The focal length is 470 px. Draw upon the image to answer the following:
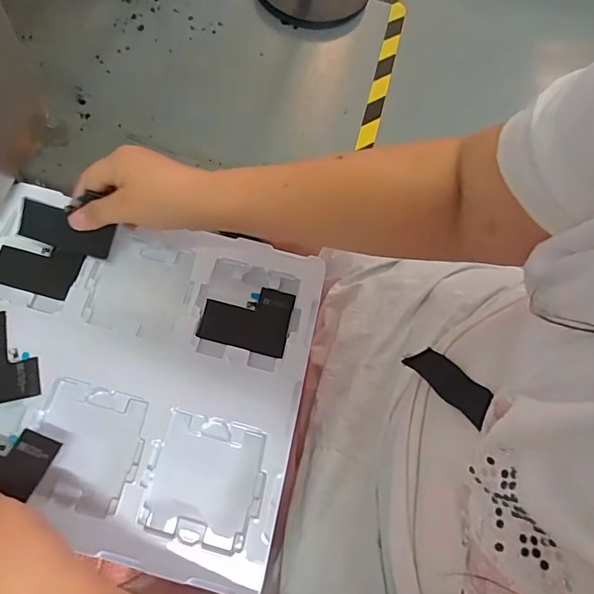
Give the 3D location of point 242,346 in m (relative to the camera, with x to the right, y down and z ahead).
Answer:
(-0.050, 0.043, 0.419)

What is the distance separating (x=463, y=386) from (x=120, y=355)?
0.267 m

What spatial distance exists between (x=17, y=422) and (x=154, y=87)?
41.61 inches

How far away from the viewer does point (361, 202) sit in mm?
336

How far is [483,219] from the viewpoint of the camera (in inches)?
11.98

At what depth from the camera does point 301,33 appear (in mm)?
1319

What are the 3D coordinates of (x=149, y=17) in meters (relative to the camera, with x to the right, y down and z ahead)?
(-0.413, -0.785, 1.240)

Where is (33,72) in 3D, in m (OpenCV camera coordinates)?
(-0.653, -0.560, 1.070)

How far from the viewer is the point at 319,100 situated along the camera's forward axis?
127.6cm

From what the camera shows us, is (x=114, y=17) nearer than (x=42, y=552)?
No

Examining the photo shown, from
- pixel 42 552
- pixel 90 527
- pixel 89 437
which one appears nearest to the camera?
pixel 42 552

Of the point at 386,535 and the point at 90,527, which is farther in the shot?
the point at 386,535

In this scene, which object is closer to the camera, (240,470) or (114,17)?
(240,470)

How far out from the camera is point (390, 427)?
0.426 m

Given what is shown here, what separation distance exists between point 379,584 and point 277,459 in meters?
0.109

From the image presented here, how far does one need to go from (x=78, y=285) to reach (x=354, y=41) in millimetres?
1244

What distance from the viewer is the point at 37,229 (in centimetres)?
36.8

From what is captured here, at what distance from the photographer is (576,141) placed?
23.2 cm

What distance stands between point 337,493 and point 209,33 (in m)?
1.274

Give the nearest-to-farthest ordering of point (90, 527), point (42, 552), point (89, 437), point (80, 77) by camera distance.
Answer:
point (42, 552) → point (90, 527) → point (89, 437) → point (80, 77)

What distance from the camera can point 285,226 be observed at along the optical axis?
1.161 feet

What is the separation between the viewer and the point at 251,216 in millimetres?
348

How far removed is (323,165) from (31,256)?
0.279m
